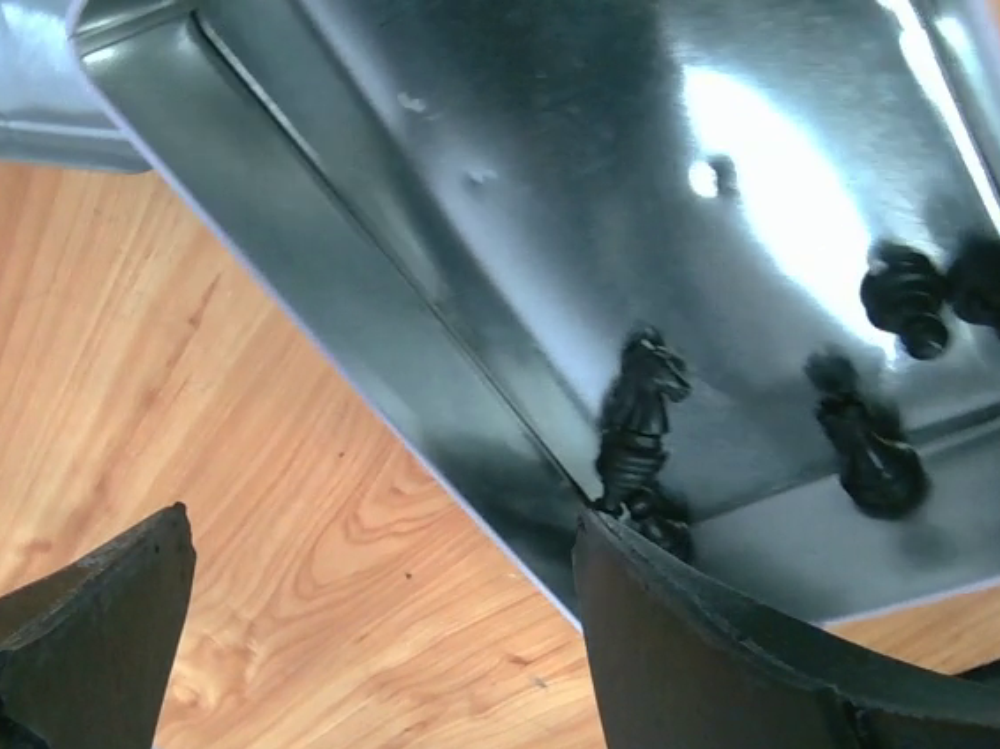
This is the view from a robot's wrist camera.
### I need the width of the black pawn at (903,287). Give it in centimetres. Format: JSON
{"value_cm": 2}

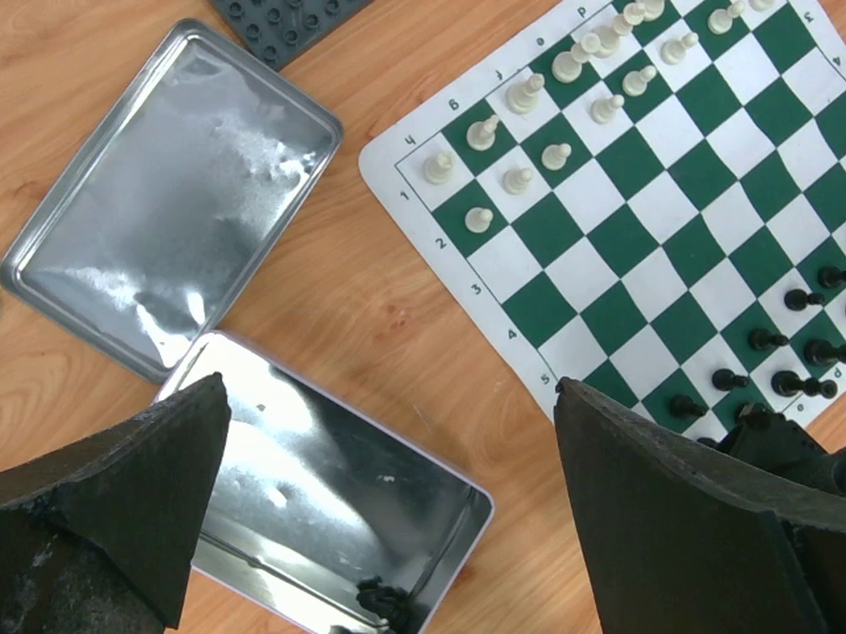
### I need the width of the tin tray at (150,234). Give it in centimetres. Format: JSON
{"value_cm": 12}

